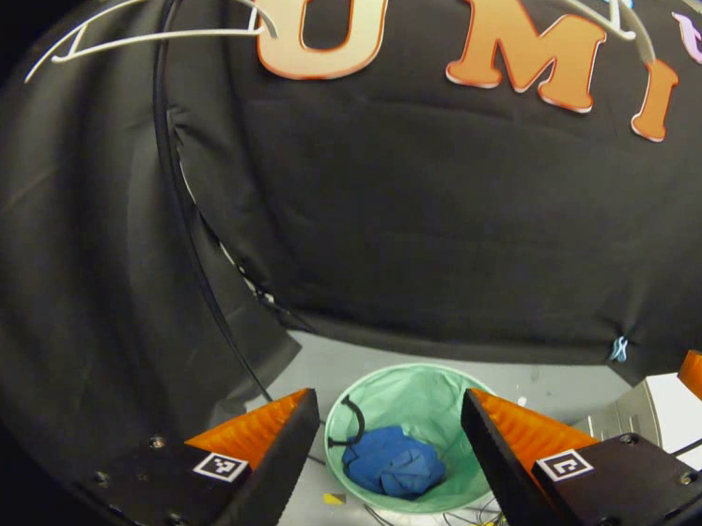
<question>Between the green hamper seen at (432,397) and the spot at pixel (282,177), what's the distance? In mm, please.</question>
<answer>706</answer>
<question>What's the z-distance of the spot at pixel (532,458) from the camera? In mm, please.</question>
<answer>68</answer>
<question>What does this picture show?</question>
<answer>A gripper with orange and black fingers is above a green basket holding blue cloth, with a black curtain, large orange letters and white hangers behind it.</answer>
<question>Give me the range from the camera to the green hamper seen at (432,397). In mm, please.</question>
<answer>605</answer>
<question>Give me the range from the camera to the spot at pixel (538,345). In mm, please.</question>
<answer>915</answer>
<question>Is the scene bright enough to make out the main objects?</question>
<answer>Yes, it's bright enough</answer>
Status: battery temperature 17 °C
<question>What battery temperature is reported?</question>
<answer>17 °C</answer>
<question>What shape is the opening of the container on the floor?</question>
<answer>Round</answer>
